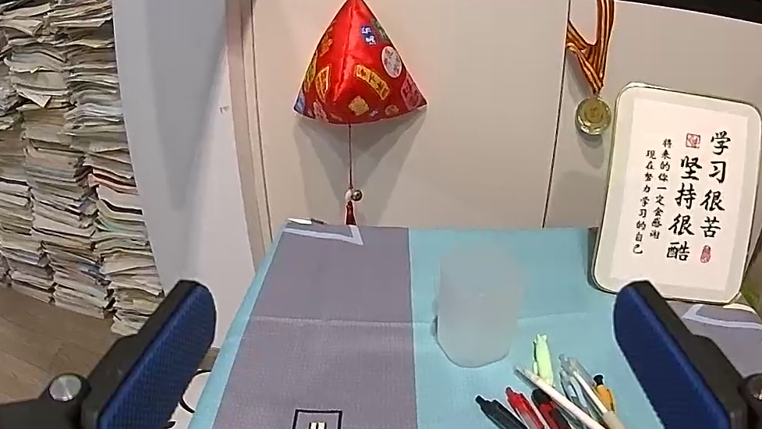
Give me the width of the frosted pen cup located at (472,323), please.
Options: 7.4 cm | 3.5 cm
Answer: 7.4 cm
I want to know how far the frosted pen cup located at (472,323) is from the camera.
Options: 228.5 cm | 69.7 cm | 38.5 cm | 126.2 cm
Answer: 38.5 cm
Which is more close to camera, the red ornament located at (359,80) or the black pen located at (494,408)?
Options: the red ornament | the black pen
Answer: the black pen
